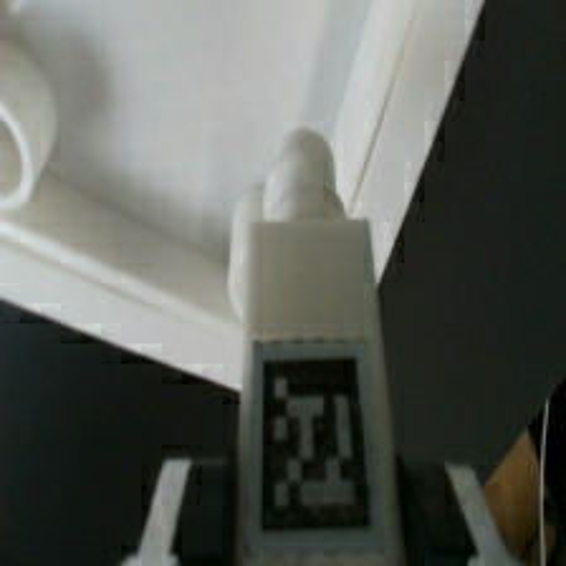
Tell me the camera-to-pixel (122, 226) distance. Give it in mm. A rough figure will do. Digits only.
192
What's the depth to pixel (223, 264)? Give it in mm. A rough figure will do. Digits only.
206
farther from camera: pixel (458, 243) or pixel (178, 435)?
pixel (178, 435)
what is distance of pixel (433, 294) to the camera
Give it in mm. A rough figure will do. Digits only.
222
